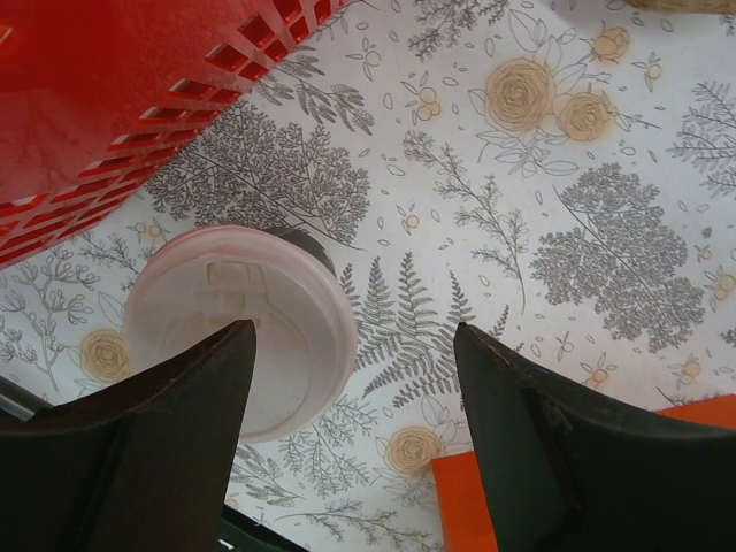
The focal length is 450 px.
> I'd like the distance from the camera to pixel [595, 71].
approx. 25.1 centimetres
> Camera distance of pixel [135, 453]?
approx. 7.1 centimetres
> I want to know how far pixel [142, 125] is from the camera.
approx. 16.2 centimetres
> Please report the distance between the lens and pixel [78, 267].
approx. 28.2 centimetres
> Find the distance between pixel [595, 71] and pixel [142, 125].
approx. 23.8 centimetres
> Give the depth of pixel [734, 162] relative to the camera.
approx. 26.3 centimetres
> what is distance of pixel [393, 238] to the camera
approx. 27.6 centimetres
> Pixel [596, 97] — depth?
approx. 25.5 centimetres
